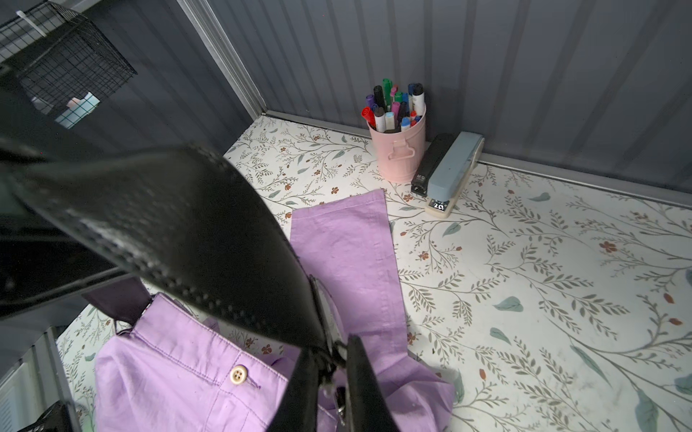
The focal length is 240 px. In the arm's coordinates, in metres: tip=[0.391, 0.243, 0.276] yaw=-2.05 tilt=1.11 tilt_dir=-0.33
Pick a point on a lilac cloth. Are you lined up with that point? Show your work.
Lilac cloth: at (342, 245)
Spot straight below the gripper: (337, 349)
Error right in the picture ≈ -0.066 m (as if seen from straight overhead; perspective puts the point's pixel right of the landing spot)
Error up in the picture ≈ 0.189 m
Picture right, in the arm's axes = (cos(yaw), sin(yaw)) = (cos(-2.05), sin(-2.05)) = (-0.461, -0.887)
Picture up, in the arm's axes = (-sin(yaw), cos(yaw)) = (0.887, -0.461)
Move = error right × picture right + error up × picture up = -0.066 × (-0.461, -0.887) + 0.189 × (0.887, -0.461) = (0.198, -0.029) m
Goal = tip + move = (0.391, 0.243) + (0.198, -0.029) = (0.589, 0.214) m
Distance to move = √(0.198² + (-0.029)²) = 0.200 m
Lined up (within 0.02 m)? 0.200 ≥ 0.02, so no
